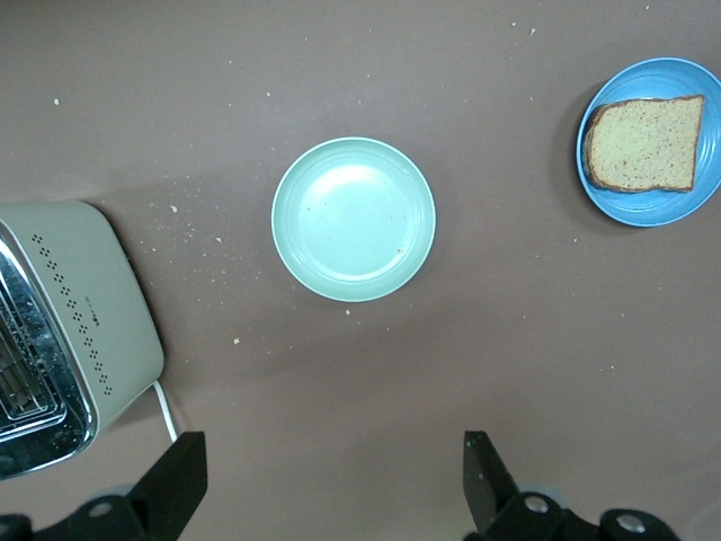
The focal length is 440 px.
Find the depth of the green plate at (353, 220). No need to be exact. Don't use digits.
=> Fifty-five centimetres
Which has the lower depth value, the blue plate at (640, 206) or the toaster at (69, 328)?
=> The toaster
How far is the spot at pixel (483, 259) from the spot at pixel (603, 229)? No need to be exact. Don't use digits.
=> Sixteen centimetres
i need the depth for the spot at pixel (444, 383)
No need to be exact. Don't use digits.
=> Sixty centimetres
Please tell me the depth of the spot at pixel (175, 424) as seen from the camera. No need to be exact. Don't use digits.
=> Fifty-nine centimetres
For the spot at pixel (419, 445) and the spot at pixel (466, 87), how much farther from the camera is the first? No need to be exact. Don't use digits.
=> Nine centimetres
